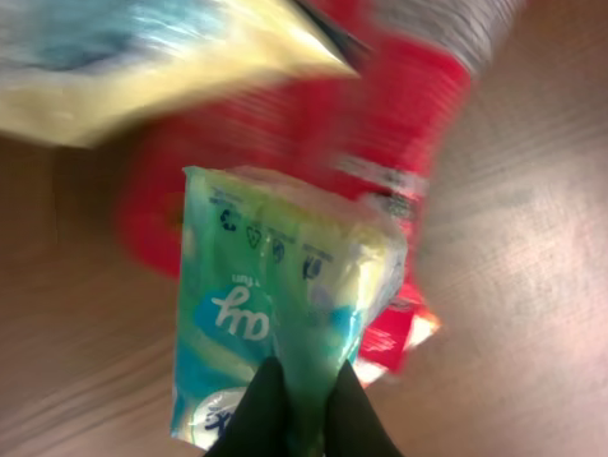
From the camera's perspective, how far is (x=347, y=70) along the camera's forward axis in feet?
0.51

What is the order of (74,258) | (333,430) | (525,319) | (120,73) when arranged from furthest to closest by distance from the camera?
(525,319) → (74,258) → (120,73) → (333,430)

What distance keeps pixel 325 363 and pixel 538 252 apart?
156mm

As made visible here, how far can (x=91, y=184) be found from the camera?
0.17 meters

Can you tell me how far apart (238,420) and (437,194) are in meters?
0.14

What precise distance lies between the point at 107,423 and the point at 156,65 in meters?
0.18

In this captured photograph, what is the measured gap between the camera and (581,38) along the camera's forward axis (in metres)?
0.16

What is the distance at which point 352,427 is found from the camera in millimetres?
63

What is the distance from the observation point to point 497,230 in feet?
0.62

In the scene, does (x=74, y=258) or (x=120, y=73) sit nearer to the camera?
(x=120, y=73)

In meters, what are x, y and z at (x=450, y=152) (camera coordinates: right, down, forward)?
(0.062, -0.032, 0.175)

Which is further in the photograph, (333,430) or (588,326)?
(588,326)

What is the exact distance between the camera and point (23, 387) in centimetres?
20.7

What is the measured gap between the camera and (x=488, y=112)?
0.558 feet

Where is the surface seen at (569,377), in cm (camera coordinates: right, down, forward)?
(14.1, 7.9, 21.9)

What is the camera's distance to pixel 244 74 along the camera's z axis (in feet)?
0.52

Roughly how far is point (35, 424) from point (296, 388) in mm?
207

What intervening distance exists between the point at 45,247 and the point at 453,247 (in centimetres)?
18.3

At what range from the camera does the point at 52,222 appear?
0.585 feet

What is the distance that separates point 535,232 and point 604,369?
0.311 feet

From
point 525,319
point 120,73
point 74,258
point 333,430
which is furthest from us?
point 525,319

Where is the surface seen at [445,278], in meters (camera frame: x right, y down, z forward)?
(0.067, 0.024, 0.195)

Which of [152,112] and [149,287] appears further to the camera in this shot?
[149,287]
